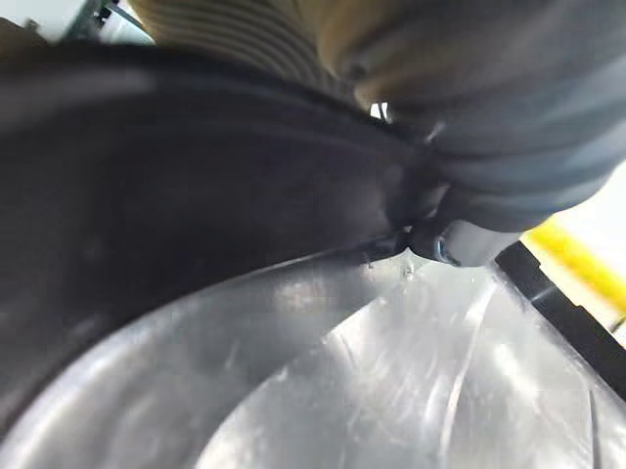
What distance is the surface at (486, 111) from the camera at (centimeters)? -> 7.6 centimeters, roughly.
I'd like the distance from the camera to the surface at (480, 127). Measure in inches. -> Roughly 3.2 inches from the viewpoint.
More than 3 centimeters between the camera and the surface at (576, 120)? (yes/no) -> Yes
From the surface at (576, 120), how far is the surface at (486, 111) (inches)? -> Estimated: 0.8 inches.
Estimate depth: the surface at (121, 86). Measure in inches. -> The depth is 3.7 inches.
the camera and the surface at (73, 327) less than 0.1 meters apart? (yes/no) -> No
